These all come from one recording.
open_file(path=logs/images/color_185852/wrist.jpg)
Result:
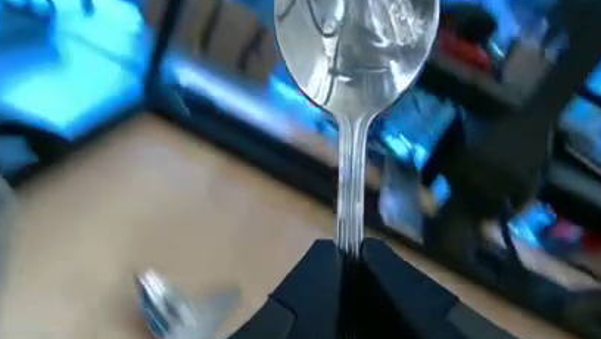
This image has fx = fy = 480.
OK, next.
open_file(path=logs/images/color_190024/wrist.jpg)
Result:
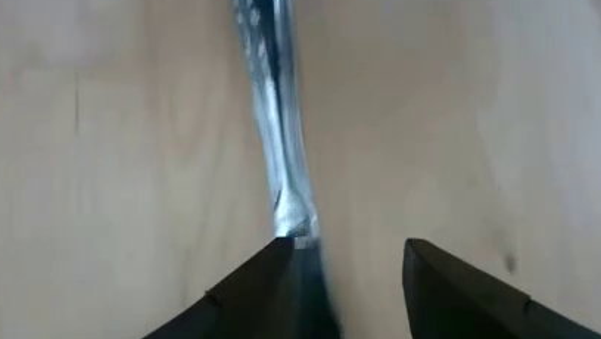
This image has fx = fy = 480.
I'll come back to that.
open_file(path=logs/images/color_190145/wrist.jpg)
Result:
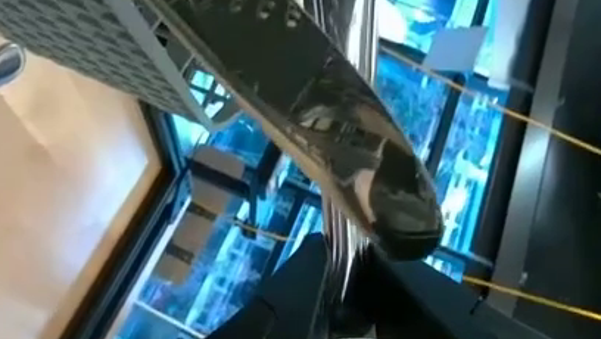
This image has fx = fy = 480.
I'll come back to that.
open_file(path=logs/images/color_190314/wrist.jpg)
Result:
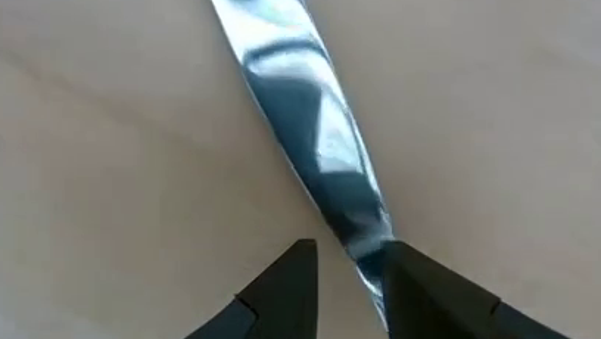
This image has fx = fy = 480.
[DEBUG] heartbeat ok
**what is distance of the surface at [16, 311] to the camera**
10.7 centimetres

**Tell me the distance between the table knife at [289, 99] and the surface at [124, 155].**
3.9 centimetres

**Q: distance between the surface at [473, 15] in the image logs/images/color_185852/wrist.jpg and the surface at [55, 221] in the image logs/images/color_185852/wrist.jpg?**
78.5 centimetres

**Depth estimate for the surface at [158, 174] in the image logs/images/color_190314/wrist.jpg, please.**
10.7 centimetres

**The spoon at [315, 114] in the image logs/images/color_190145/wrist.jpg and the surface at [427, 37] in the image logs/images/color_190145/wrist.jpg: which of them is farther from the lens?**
The surface at [427, 37] in the image logs/images/color_190145/wrist.jpg

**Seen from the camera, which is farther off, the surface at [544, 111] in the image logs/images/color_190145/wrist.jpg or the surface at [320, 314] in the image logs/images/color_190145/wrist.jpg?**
The surface at [544, 111] in the image logs/images/color_190145/wrist.jpg

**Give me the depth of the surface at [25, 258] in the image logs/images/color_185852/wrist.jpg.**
31.2 centimetres

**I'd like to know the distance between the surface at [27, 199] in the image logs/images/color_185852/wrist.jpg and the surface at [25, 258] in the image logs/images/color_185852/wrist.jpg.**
6.0 centimetres

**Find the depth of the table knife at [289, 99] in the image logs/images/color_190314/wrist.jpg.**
10.6 centimetres

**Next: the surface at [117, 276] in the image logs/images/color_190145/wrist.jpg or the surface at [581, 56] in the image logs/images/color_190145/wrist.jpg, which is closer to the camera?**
The surface at [117, 276] in the image logs/images/color_190145/wrist.jpg

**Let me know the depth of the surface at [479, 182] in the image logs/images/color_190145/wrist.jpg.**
356.3 centimetres

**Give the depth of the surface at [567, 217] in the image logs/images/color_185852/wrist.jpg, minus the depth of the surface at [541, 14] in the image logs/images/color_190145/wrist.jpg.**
-323.8 centimetres

